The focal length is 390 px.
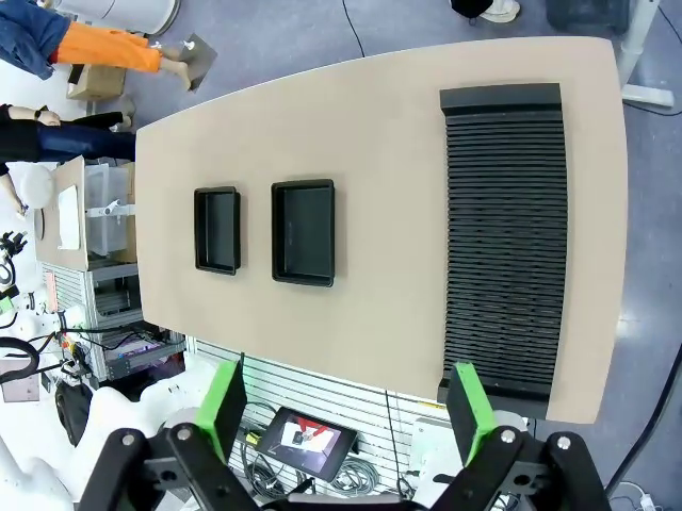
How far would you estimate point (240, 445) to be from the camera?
110.2 cm

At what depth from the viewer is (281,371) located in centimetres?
99.3

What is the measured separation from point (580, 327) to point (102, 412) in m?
1.10

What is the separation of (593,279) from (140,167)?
1150 millimetres

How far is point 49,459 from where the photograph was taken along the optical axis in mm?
2119

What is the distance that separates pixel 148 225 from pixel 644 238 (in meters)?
1.66

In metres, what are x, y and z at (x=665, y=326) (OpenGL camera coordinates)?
(1.222, -0.227, -1.044)

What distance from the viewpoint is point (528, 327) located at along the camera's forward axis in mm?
510

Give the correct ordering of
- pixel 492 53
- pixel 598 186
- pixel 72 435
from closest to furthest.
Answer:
pixel 598 186, pixel 492 53, pixel 72 435

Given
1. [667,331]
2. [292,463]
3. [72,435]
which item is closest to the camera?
[292,463]

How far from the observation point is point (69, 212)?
5.501ft

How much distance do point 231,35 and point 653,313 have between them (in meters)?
2.50

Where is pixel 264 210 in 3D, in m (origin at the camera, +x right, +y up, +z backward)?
(-0.154, 0.114, -0.768)

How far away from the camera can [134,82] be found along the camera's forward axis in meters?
2.50

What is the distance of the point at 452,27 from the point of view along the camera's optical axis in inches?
50.92

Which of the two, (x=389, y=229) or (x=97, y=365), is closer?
(x=389, y=229)

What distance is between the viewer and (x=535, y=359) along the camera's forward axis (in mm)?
505

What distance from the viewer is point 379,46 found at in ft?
4.80

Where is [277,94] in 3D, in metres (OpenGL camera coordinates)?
(-0.127, 0.349, -0.715)

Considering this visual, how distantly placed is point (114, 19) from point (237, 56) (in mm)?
1109

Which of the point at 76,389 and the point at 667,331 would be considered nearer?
the point at 667,331

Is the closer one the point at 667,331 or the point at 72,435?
the point at 667,331

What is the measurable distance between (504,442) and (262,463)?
1193 mm
